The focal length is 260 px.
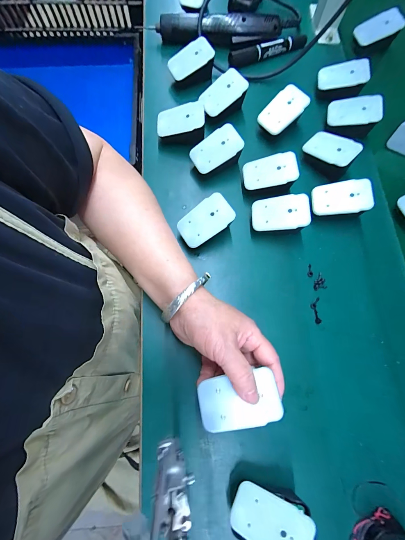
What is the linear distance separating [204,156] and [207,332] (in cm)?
24.6

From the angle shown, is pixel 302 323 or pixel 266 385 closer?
pixel 266 385

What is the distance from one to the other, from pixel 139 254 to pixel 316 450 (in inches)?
11.22

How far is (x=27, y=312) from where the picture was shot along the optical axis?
6.30 inches

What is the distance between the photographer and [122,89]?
816 mm

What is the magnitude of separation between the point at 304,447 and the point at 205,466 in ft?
0.36

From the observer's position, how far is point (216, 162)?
347 mm

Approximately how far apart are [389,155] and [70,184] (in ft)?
1.52

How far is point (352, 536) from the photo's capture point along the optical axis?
261 mm

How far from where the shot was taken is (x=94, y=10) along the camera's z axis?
0.68m

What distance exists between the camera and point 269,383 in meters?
0.23

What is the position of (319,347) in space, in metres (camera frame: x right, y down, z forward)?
(0.141, 0.094, 0.312)

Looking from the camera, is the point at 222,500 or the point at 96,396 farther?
the point at 222,500

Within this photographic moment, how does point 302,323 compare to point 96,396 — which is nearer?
point 96,396

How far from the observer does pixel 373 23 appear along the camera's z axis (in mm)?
427

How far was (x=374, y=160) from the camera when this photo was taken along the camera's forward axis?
1.412 feet

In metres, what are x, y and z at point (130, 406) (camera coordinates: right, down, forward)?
(-0.082, 0.154, 0.292)

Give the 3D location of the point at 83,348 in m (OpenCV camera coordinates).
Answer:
(-0.089, 0.059, 0.192)

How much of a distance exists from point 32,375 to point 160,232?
15.5 centimetres

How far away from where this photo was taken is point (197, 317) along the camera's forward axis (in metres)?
0.23

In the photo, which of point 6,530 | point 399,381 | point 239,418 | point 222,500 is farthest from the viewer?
point 399,381

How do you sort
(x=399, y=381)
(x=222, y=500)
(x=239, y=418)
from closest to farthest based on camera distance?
(x=239, y=418) < (x=222, y=500) < (x=399, y=381)

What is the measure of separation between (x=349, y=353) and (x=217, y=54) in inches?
19.15
